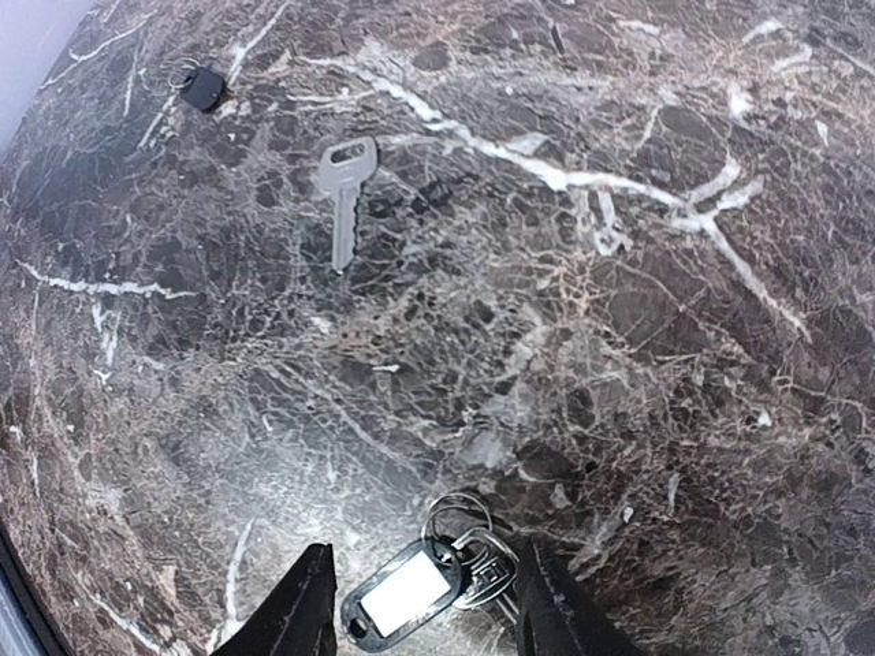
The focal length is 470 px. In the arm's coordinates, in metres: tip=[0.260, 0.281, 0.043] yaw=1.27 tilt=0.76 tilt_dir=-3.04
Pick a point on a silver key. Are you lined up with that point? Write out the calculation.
Silver key: at (347, 164)
Going straight down, the gripper lands at: (466, 538)
Error right in the image ~ -0.040 m
Error up in the image ~ 0.126 m
Image right, in the arm's axes = (cos(yaw), sin(yaw)) = (cos(1.27), sin(1.27)) = (0.296, 0.955)
Image up, in the arm's axes = (-sin(yaw), cos(yaw)) = (-0.955, 0.296)
Move = error right * image right + error up * image up = -0.040 * (0.296, 0.955) + 0.126 * (-0.955, 0.296) = (-0.132, -0.001) m
New position = tip + move = (0.260, 0.281) + (-0.132, -0.001) = (0.128, 0.280) m
Length of the move = sqrt((-0.132)**2 + (-0.001)**2) = 0.132 m
Lined up (within 0.02 m)? 0.132 >= 0.02, so no
